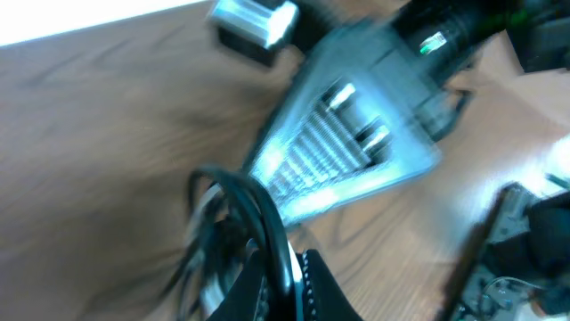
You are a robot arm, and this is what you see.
Query: the depth at the spot at (468, 104)?
A. 31.7 cm B. 144.0 cm C. 67.5 cm
Result: C. 67.5 cm
Query: Next, the distance between the spot at (468, 104) and the spot at (178, 139).
A. 64.6 cm B. 36.7 cm
Result: A. 64.6 cm
Query: From the camera, how far is the spot at (187, 176)?
A. 10.4 cm B. 40.5 cm C. 20.5 cm D. 80.0 cm
Result: B. 40.5 cm
Query: How far apart are the spot at (451, 224) and the spot at (187, 176) in real space, point to point?
A. 360.2 cm B. 175.9 cm C. 42.0 cm D. 85.9 cm
Result: C. 42.0 cm
Query: Next, the distance between the spot at (319, 106) and the spot at (366, 146).
A. 3.5 cm B. 5.0 cm C. 7.1 cm D. 2.5 cm
Result: D. 2.5 cm
Query: Depth check: is the spot at (426, 282) in front of the spot at (366, 146) from the camera's point of view?
A. Yes B. No
Result: B. No
